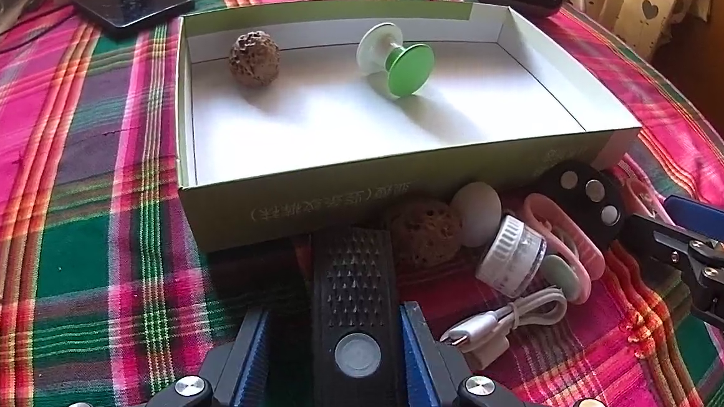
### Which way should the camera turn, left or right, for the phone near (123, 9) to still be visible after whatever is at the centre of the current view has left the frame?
left

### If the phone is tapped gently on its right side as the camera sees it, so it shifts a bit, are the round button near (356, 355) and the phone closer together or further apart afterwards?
further apart

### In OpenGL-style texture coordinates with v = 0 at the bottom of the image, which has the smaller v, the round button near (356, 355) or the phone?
the round button

